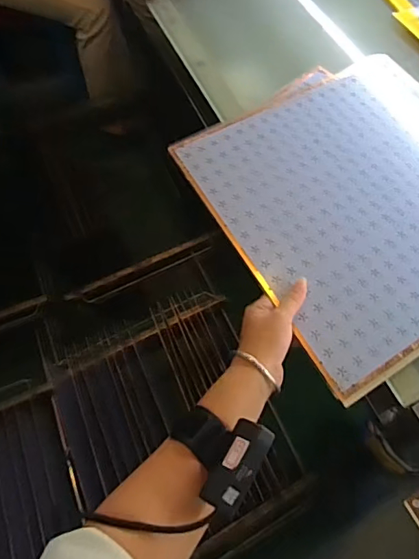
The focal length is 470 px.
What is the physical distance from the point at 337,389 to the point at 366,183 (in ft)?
0.898

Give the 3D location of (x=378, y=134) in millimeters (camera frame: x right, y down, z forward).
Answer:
(243, -209, 620)

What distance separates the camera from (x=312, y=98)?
2.134ft

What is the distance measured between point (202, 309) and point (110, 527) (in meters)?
0.578

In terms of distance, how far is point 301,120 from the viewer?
63.5 centimetres

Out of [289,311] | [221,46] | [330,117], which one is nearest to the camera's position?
[289,311]

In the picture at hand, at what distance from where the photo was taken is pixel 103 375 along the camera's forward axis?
0.902m

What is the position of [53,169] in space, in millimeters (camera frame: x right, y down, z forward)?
(-353, -265, 1125)

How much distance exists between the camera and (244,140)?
0.627 metres

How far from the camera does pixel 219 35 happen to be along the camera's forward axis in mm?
776

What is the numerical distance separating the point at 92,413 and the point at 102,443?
5.5 cm

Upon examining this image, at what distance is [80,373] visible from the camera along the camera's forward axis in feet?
2.947

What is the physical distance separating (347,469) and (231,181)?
702 mm

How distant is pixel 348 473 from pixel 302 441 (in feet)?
0.372

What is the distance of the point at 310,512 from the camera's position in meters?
0.953

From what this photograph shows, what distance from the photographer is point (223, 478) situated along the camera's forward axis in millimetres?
398

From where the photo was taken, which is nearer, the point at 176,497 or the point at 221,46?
the point at 176,497

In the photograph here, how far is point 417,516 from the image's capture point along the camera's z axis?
429 millimetres

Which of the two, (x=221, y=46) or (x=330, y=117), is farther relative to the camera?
(x=221, y=46)

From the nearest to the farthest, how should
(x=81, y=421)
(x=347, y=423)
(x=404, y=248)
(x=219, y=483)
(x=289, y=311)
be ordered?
(x=219, y=483)
(x=289, y=311)
(x=404, y=248)
(x=81, y=421)
(x=347, y=423)

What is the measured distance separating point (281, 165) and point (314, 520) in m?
0.732

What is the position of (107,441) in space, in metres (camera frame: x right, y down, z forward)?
(-0.160, 0.261, 0.842)

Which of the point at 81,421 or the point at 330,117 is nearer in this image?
the point at 330,117
